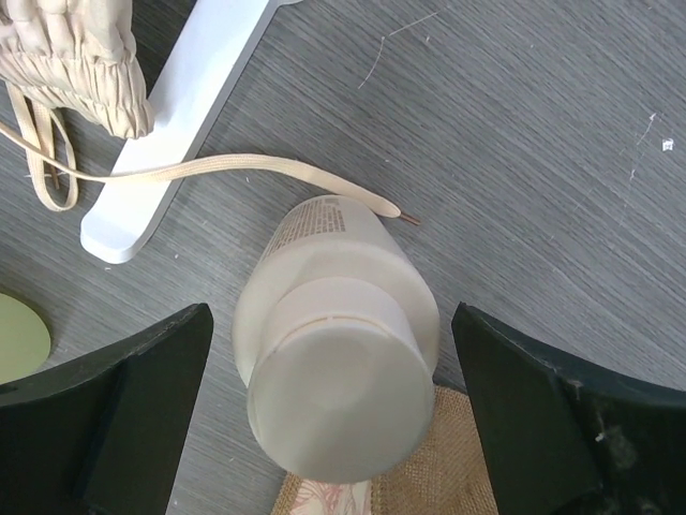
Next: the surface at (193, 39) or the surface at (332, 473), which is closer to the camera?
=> surface at (332, 473)
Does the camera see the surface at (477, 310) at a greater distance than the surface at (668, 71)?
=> No.
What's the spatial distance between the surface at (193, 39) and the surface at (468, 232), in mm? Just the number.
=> 181
